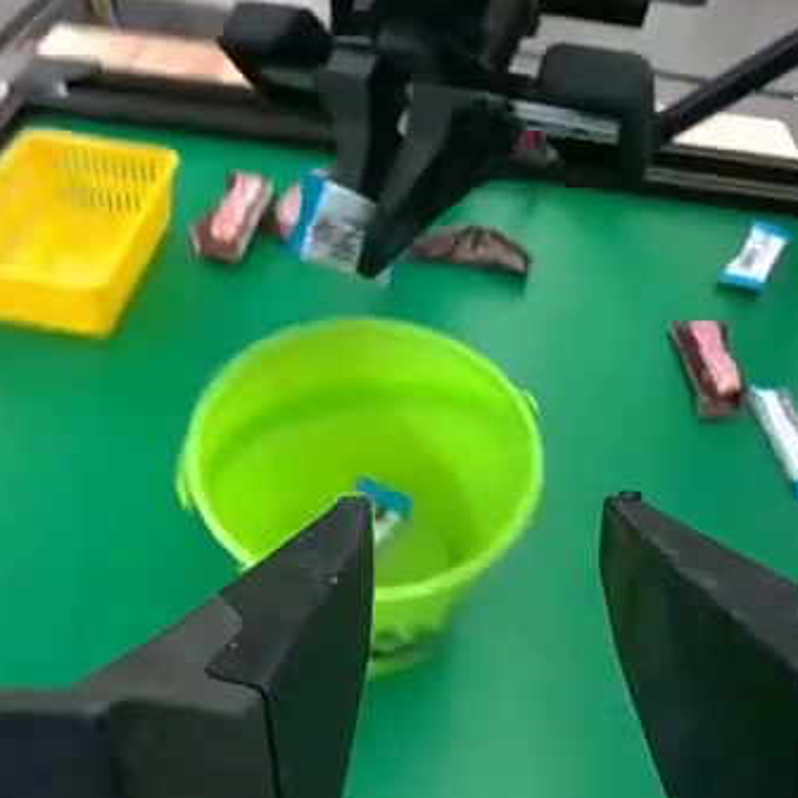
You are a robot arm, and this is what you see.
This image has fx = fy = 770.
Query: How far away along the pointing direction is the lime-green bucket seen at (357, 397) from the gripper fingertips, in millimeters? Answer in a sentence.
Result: Depth-wise, along the approach, the lime-green bucket seen at (357, 397) lies in front of the fingers by 275 mm.
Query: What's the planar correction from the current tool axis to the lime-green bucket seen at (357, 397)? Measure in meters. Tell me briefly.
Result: Go 0.043 m to the left and 0.081 m down.
